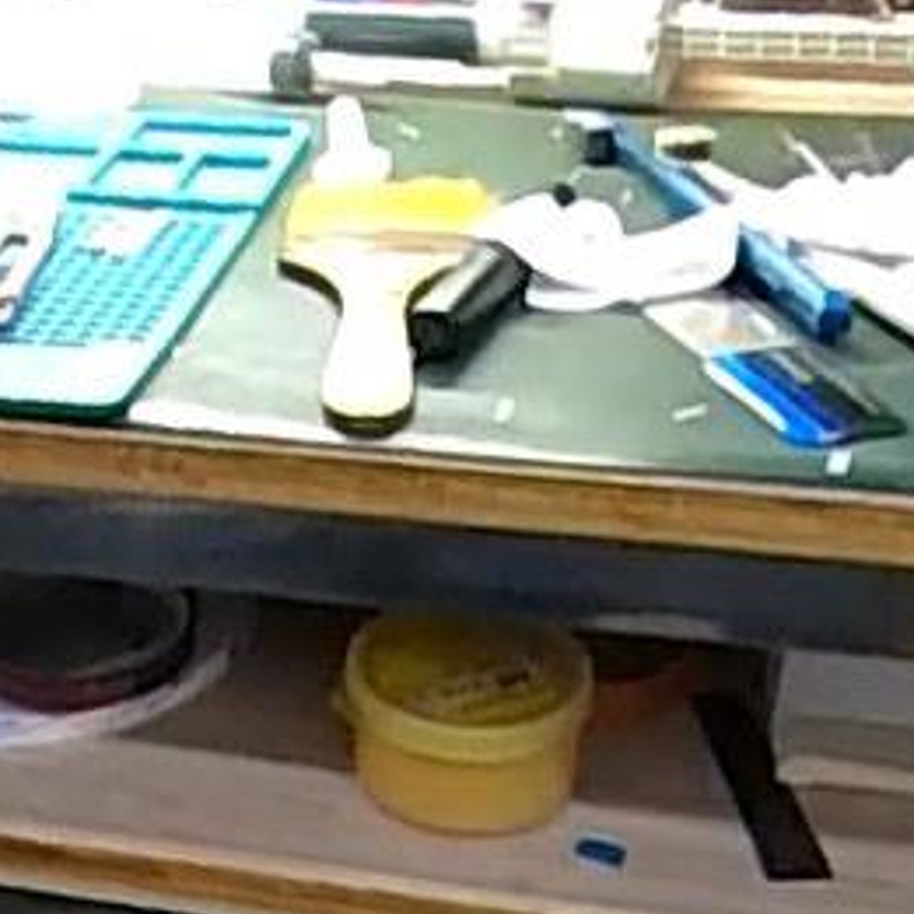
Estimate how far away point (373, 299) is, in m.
0.588
